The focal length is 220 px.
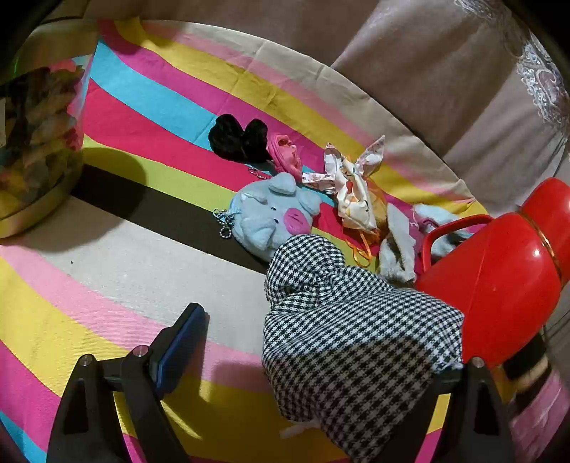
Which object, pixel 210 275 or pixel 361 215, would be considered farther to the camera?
pixel 361 215

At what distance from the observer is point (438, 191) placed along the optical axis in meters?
0.35

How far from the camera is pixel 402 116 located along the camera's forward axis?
11.48 inches

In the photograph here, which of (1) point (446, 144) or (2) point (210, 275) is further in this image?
(1) point (446, 144)

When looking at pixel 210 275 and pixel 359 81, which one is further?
pixel 359 81

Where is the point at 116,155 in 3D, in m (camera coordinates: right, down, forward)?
(-0.170, -0.094, 0.166)

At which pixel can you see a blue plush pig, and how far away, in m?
(274,213), 0.174 m

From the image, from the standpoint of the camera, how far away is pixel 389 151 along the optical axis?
1.065ft

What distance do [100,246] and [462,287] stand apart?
10.49 inches

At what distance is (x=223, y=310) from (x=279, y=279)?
0.131ft

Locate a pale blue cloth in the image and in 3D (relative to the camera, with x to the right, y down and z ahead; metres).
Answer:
[395, 238], at (0.130, -0.008, 0.224)

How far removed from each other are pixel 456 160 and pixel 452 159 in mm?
12

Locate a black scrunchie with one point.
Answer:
(238, 139)

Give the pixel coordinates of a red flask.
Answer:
(505, 278)

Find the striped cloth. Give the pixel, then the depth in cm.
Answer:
[106,285], 9.9 cm

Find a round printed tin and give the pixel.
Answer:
[32, 142]

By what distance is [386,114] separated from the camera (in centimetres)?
28.7

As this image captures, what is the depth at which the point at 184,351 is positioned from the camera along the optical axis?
0.08 m

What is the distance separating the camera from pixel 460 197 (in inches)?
13.88

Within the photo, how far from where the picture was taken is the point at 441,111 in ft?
0.86

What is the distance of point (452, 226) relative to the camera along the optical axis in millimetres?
188

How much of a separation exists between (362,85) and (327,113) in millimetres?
83

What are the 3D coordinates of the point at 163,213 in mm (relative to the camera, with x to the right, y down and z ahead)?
(-92, -26, 153)
